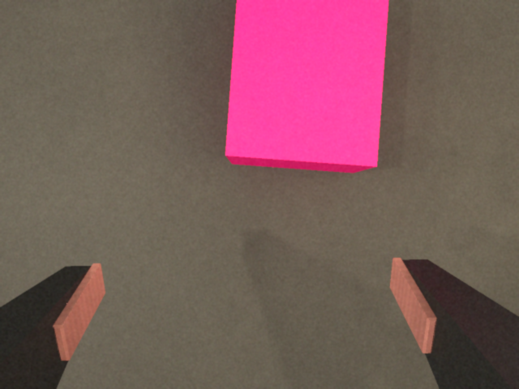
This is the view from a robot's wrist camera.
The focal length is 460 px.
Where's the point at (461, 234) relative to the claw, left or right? Right, judging by the image.
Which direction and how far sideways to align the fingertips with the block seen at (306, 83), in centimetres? For the block seen at (306, 83): 2.2 cm right.
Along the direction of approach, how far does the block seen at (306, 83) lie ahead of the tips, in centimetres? That'd be 7.2 cm.
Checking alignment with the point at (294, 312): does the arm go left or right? Pretty sure it's right.
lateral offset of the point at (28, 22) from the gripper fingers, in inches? About 4.1 in left, I think.
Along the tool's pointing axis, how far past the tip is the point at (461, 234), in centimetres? 8.9 cm along the approach axis.
